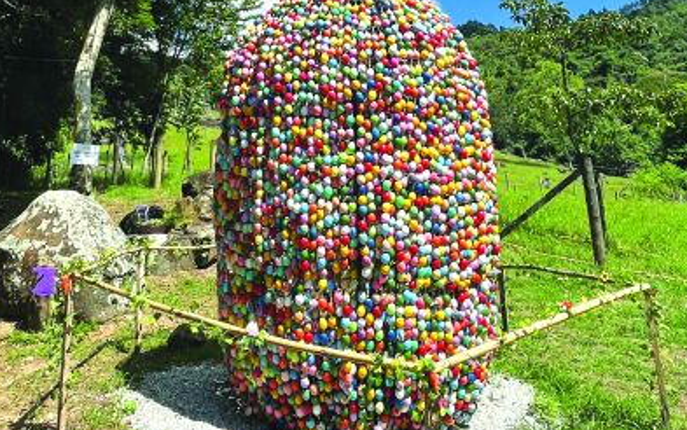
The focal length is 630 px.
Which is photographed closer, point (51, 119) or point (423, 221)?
point (423, 221)

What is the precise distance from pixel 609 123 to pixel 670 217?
9.30 ft

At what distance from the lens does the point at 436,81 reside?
4.88 metres

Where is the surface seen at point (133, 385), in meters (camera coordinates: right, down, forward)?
(-1.97, 1.60, 5.92)

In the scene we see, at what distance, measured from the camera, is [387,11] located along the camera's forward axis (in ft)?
16.4

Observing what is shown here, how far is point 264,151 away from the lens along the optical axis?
15.8ft

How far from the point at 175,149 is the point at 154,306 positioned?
35067mm

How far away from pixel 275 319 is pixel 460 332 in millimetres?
1430

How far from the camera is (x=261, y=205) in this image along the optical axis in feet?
15.6

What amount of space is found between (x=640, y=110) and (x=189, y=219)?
31.4 ft

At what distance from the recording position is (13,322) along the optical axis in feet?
26.7

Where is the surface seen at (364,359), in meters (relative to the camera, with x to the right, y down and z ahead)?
(0.12, 0.83, 3.62)

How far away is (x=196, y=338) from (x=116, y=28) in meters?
14.9

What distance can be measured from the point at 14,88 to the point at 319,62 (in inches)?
576

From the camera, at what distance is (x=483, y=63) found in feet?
186

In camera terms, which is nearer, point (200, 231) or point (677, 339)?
point (677, 339)

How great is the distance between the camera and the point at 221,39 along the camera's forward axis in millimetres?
23925

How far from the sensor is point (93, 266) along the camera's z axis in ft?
18.9

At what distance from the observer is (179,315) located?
4.51 metres

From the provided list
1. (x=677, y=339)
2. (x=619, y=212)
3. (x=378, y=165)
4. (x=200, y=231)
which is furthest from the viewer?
(x=619, y=212)

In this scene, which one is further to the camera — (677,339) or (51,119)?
(51,119)

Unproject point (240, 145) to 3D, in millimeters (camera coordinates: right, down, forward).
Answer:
(-806, -538, 4941)

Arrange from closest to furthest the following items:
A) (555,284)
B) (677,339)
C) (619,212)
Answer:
(677,339) < (555,284) < (619,212)
